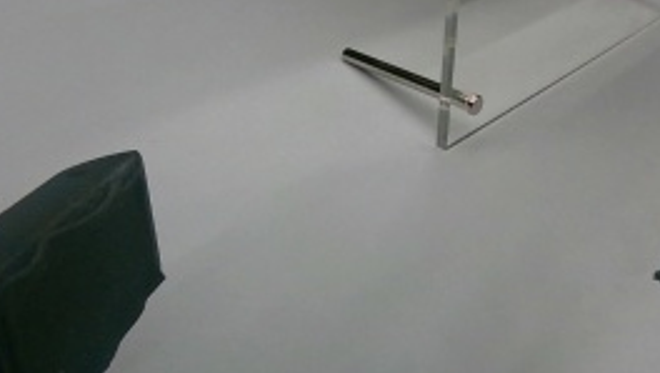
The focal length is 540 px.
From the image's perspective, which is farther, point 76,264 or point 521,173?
point 521,173

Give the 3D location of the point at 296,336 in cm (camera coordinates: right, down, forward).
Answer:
(-0.8, 3.9, 14.1)

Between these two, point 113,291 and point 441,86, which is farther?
point 441,86

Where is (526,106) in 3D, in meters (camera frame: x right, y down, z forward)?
(0.085, -0.034, 0.228)

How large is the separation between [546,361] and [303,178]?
0.304 ft

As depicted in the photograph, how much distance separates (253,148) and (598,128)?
0.143 m

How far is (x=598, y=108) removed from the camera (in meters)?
0.232

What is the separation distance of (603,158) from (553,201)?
40 mm

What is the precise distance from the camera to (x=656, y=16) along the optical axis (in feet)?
1.030

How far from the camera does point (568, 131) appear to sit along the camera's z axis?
21.7 cm

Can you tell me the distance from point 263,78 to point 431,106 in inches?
2.71

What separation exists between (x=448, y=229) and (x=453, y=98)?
0.061 m

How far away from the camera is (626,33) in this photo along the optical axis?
292 mm

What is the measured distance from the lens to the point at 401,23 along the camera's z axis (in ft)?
0.889

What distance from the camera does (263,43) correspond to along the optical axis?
0.242 metres

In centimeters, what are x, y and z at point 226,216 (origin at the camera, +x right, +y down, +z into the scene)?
(-3.1, 0.9, 16.8)

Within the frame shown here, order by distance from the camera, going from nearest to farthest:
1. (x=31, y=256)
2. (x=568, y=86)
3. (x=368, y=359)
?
1. (x=31, y=256)
2. (x=368, y=359)
3. (x=568, y=86)

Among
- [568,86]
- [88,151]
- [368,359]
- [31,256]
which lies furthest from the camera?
[568,86]

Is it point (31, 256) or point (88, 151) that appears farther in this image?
point (88, 151)

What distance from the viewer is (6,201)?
0.537ft

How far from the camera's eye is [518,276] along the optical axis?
0.161 metres

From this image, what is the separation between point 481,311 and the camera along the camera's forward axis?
150 mm

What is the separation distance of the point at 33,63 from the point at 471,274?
17.9 cm
